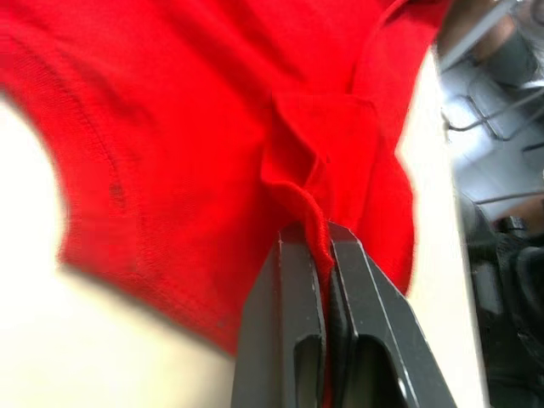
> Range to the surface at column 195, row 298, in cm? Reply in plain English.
The camera is separated from the surface at column 195, row 298 by 9.2 cm.
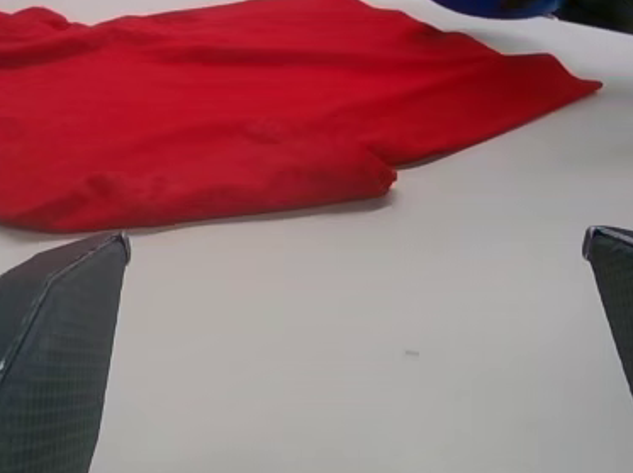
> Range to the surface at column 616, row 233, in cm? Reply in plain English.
The camera is separated from the surface at column 616, row 233 by 9.3 cm.
